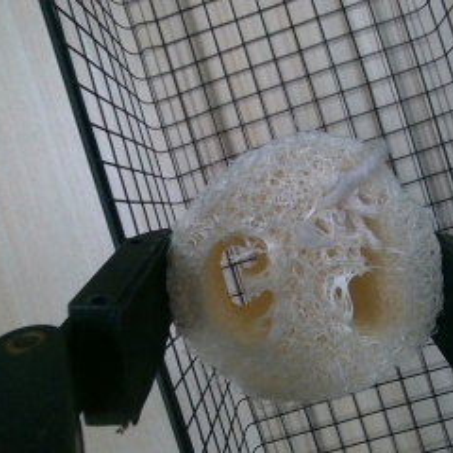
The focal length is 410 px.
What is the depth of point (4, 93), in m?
0.215
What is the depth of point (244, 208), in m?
0.073
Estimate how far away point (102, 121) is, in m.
0.212
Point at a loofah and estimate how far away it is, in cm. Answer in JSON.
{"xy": [306, 216], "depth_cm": 7.3}
